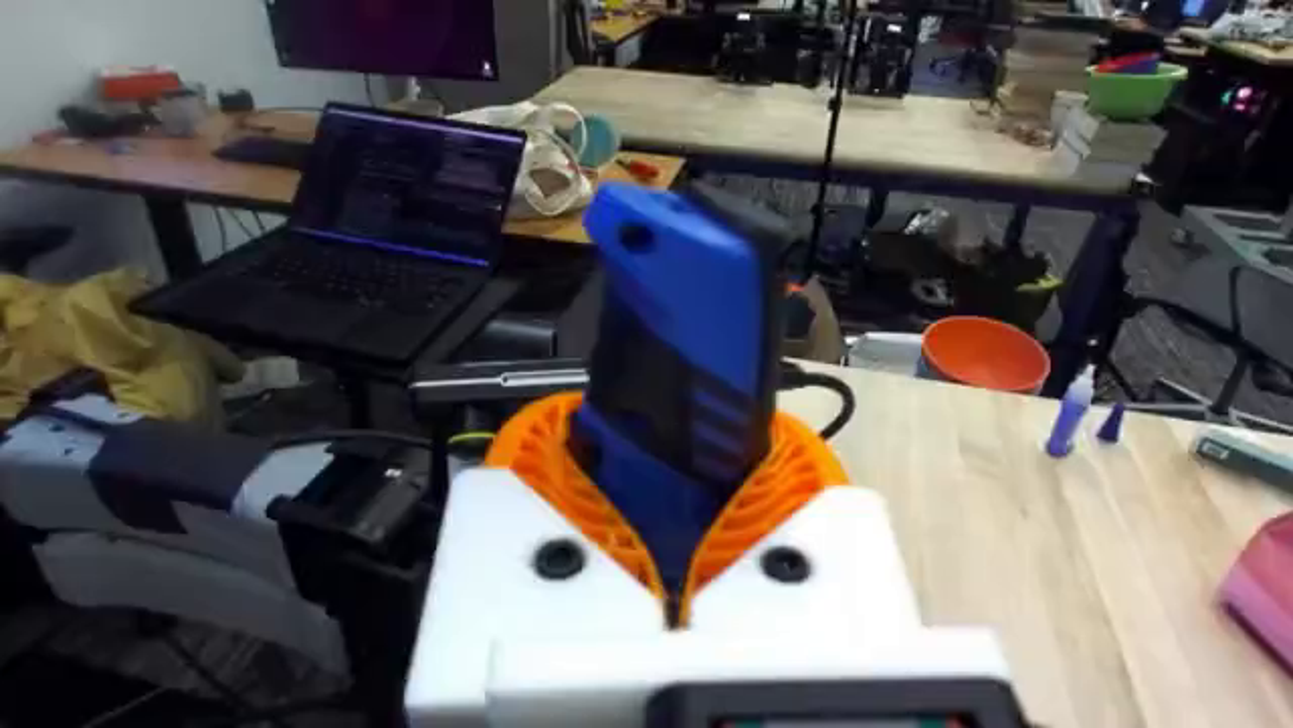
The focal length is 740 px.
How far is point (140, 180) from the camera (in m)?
1.508
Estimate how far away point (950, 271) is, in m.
2.415
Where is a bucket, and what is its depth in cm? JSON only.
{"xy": [976, 352], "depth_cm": 94.9}
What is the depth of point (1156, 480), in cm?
72.3
